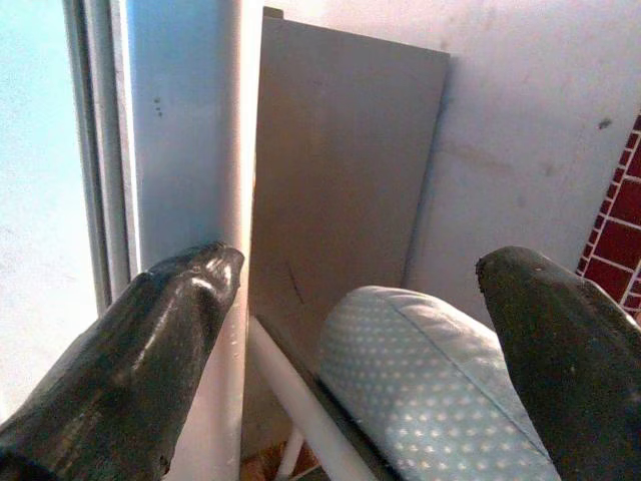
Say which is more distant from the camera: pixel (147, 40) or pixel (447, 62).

pixel (447, 62)

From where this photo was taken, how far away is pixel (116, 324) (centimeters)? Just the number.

6

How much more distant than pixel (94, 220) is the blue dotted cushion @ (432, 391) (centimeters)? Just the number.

12

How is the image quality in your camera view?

Grainy and slightly soft, with bright glare on the left

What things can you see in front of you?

There is a padded dotted item, a pale tube or rail, a grey panel, a white wall, some red tiles and a pale upright surface on the left.

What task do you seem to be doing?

Possibly reaching for the padded dotted item

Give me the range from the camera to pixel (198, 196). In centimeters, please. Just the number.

10

